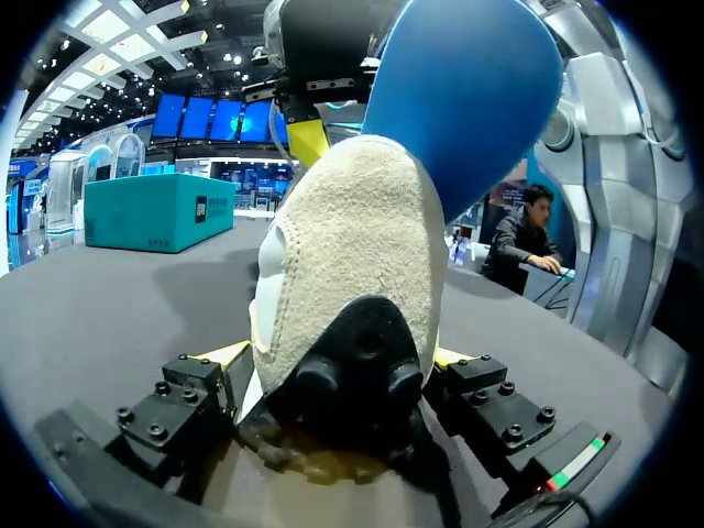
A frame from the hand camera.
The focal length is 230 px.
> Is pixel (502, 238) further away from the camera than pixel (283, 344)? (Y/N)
Y.
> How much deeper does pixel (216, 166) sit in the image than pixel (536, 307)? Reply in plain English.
From the viewpoint, pixel (216, 166) is farther than pixel (536, 307) by approximately 175.3 inches.
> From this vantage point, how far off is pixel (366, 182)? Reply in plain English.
In this image, the depth of pixel (366, 182) is roughly 2.4 inches.
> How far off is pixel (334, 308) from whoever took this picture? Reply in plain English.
Pixel (334, 308) has a depth from the camera of 2.3 inches.
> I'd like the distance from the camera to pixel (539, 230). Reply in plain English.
In this image, the depth of pixel (539, 230) is roughly 44.2 inches.
